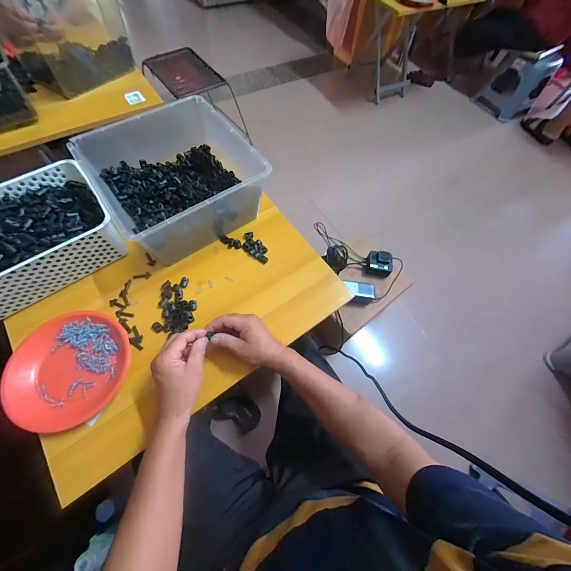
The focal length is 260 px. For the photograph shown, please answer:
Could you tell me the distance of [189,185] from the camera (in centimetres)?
63.3

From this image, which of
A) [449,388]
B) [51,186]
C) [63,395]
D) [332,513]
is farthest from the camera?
[449,388]

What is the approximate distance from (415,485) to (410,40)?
2.725 meters

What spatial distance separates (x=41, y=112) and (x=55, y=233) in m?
0.575

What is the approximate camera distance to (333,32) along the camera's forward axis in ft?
6.356

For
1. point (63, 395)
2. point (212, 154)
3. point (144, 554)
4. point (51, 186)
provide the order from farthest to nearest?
point (212, 154) > point (51, 186) > point (63, 395) > point (144, 554)

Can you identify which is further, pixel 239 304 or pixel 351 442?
pixel 239 304

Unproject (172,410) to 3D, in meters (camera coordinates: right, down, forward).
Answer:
(-0.161, 0.179, 0.371)

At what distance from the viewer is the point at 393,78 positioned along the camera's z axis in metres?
2.211

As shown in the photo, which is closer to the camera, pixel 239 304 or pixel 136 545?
pixel 136 545

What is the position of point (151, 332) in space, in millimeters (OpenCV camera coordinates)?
(-258, 90, 499)

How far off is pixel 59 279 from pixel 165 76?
117.4 cm

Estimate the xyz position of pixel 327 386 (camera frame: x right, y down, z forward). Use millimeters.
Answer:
(68, 165, 421)

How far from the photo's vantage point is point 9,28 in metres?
0.805

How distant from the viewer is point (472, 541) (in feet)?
0.786

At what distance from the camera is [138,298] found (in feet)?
1.739

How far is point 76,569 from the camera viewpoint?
525mm

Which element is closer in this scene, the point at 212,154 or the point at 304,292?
the point at 304,292

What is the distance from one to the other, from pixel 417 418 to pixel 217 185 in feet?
6.612

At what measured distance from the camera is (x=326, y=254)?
828 mm

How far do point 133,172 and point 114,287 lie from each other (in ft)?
0.912

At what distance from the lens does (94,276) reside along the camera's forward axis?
54.0 centimetres

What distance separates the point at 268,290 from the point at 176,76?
1249 millimetres
